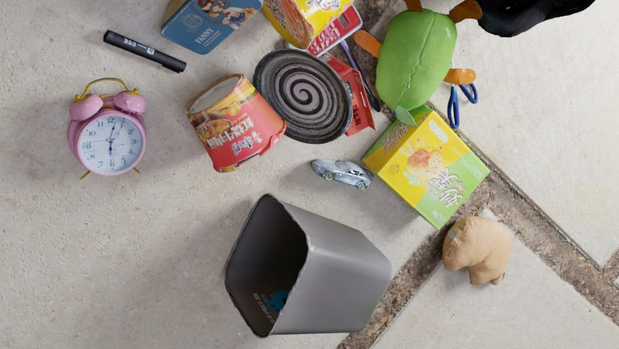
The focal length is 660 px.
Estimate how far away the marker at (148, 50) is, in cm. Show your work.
Opposite edges: (104, 34), (185, 69)
Actual size parallel to the image plane ~ 13.5 cm
Apparent size = sqrt((185 - 104)**2 + (69 - 34)**2) = 88 px
Distance = focal length * actual size / apparent size = 660 * 13.5 / 88 = 101.2 cm
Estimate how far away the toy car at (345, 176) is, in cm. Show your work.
Opposite edges: (310, 162), (372, 180)
Actual size parallel to the image plane ~ 11.7 cm
Apparent size = sqrt((372 - 310)**2 + (180 - 162)**2) = 65 px
Distance = focal length * actual size / apparent size = 660 * 11.7 / 65 = 118.8 cm
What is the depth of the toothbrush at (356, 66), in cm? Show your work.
Opposite edges: (342, 40), (379, 111)
Actual size parallel to the image plane ~ 14.2 cm
Apparent size = sqrt((379 - 342)**2 + (111 - 40)**2) = 80 px
Distance = focal length * actual size / apparent size = 660 * 14.2 / 80 = 117.2 cm
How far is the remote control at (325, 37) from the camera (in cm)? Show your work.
Opposite edges: (287, 47), (356, 8)
Actual size parallel to the image plane ~ 13.4 cm
Apparent size = sqrt((356 - 287)**2 + (47 - 8)**2) = 79 px
Distance = focal length * actual size / apparent size = 660 * 13.4 / 79 = 111.9 cm
